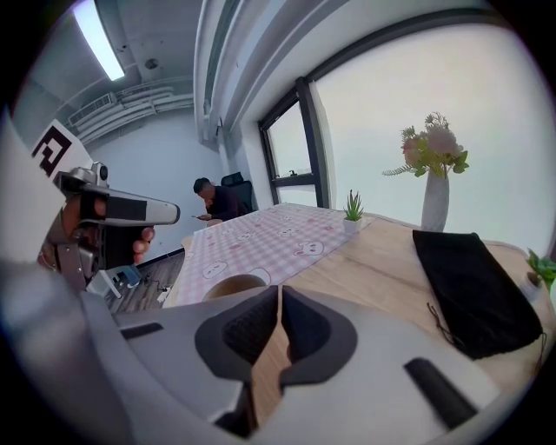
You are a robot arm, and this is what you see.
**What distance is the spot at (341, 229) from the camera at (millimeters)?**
That's 449 mm.

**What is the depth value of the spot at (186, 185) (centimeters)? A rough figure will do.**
It's about 212 cm away.

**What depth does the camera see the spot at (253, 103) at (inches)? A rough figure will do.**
Approximately 43 in.

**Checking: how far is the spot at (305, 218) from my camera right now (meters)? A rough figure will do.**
I'd estimate 0.63 m.

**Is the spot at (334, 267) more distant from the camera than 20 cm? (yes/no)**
yes

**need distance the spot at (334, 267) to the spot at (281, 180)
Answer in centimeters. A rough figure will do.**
Straight line: 153 cm.

